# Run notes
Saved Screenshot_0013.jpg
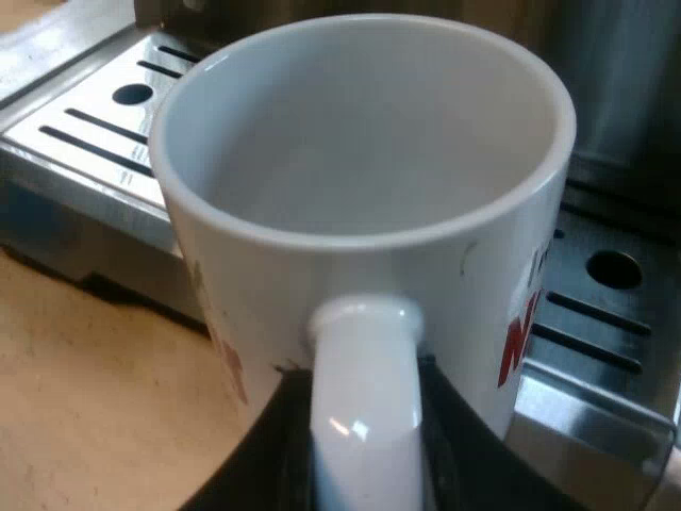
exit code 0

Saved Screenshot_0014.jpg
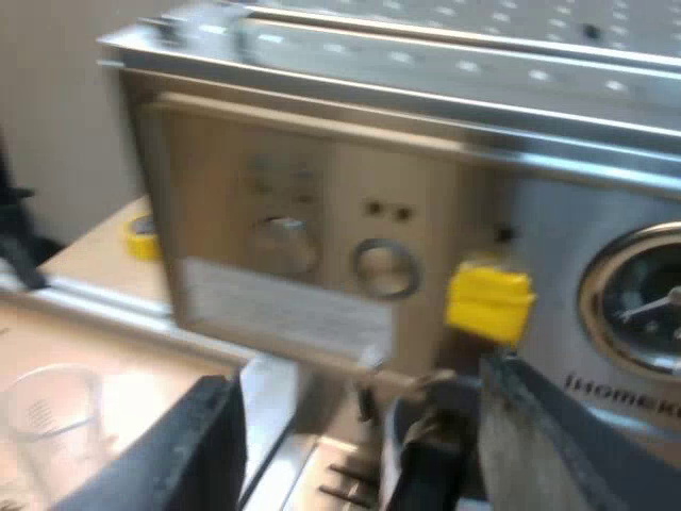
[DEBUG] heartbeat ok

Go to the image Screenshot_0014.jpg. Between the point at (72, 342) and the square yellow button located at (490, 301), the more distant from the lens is the point at (72, 342).
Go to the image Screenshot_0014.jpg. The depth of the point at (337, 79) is seventeen centimetres.
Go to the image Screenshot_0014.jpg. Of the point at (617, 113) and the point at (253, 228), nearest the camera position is the point at (617, 113).
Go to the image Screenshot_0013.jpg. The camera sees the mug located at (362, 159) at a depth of seventeen centimetres.
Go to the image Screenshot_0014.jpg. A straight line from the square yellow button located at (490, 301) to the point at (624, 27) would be fourteen centimetres long.
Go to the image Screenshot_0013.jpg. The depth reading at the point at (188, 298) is twenty-six centimetres.
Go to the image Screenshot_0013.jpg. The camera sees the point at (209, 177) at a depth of fifteen centimetres.
